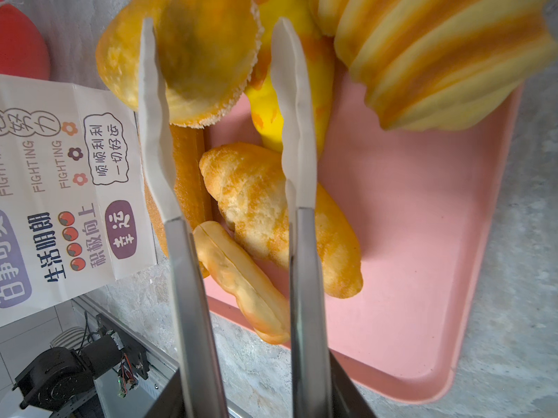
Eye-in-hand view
depth to the spot at 116,386 - 48.8 cm.
the spot at 246,18/the spot at 447,384 closer to camera - The spot at 246,18.
the spot at 9,128 depth (from camera) - 18.7 cm.
the spot at 165,313 z-depth - 34.5 cm.
the spot at 134,87 distance from lens - 13.2 cm.
viewer distance to the spot at 108,99 - 25.3 cm.
straight-line distance the spot at 165,313 to the spot at 246,18 - 37.0 cm.
dist the spot at 9,128 to the spot at 116,386 - 56.2 cm.
